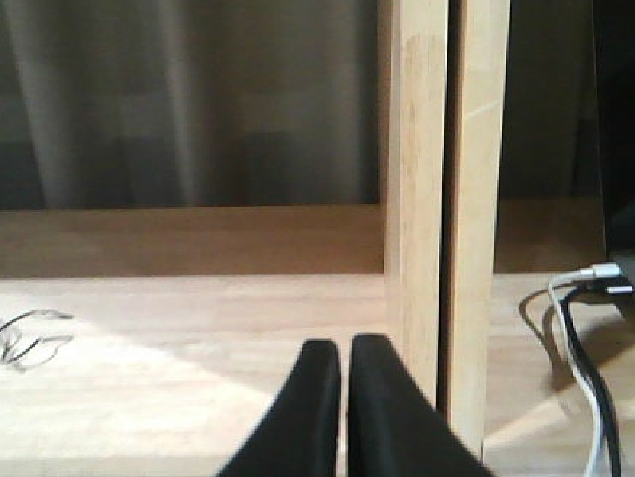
Is the surface at [105, 119] nearer to the point the photo was taken from than the surface at [18, 305]? (Y/N) Answer: N
Distance from camera to the surface at [290, 210]: does it exceed 30 centimeters? (Y/N) Answer: Y
Of the two, the surface at [80, 424] and the surface at [203, 161], which is closest to the camera? Answer: The surface at [80, 424]
Which sits further from the lens, the surface at [158, 441] or the surface at [174, 347]? Answer: The surface at [174, 347]
